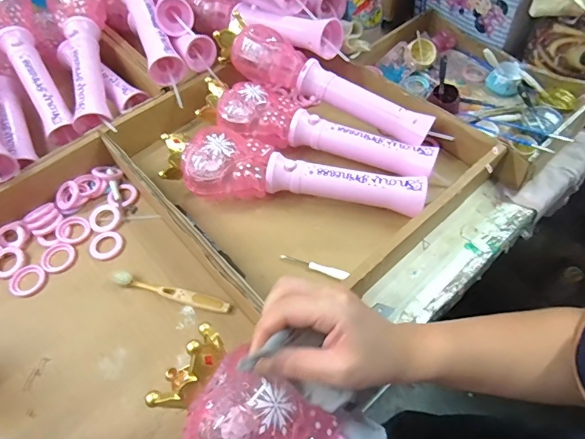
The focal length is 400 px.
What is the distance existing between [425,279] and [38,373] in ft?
1.349

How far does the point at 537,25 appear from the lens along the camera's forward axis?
0.563 m

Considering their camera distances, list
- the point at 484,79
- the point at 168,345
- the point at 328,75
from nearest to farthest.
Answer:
1. the point at 168,345
2. the point at 328,75
3. the point at 484,79

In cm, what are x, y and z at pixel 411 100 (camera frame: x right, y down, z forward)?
(15.9, -16.0, 53.8)

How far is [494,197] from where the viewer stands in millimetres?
499

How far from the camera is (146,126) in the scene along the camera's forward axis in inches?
21.66

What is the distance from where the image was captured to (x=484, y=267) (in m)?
0.451

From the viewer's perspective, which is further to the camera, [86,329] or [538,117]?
[538,117]

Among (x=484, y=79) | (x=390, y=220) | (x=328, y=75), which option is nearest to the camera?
(x=390, y=220)

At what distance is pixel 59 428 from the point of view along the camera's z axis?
0.368 meters

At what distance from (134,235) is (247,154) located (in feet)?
0.551

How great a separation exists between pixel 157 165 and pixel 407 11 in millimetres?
511

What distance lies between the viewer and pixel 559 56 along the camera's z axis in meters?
0.547

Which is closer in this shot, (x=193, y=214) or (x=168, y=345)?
(x=168, y=345)

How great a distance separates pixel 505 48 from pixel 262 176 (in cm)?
41.9

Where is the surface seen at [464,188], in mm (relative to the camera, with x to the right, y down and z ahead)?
(188, -34, 439)

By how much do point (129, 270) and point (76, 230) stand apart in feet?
0.308

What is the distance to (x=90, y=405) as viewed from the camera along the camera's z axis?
38.0 cm

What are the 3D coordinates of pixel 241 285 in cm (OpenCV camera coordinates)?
(-4.9, 6.4, 39.1)

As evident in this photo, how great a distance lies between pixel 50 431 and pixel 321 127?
1.398ft

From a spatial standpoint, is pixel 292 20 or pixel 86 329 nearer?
pixel 86 329

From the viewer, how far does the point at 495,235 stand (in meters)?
0.468

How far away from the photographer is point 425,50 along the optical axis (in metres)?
0.624
